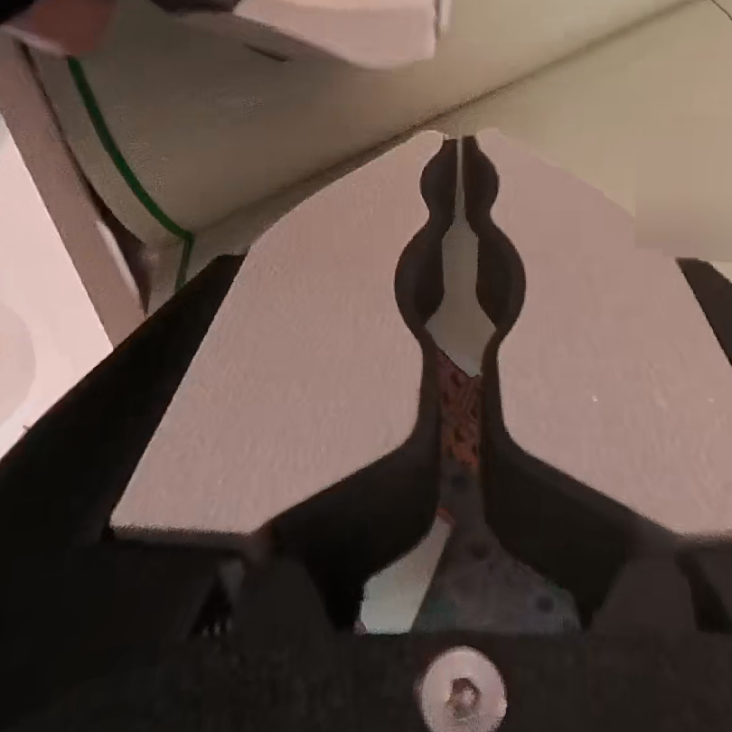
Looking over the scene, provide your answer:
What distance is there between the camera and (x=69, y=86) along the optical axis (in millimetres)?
148

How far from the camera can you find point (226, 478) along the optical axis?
0.246 ft

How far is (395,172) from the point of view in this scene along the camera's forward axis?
4.27 inches

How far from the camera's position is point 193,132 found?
0.150 meters

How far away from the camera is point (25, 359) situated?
1.044 feet

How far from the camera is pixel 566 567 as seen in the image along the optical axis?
7.6 cm

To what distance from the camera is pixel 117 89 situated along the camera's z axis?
14.6 centimetres
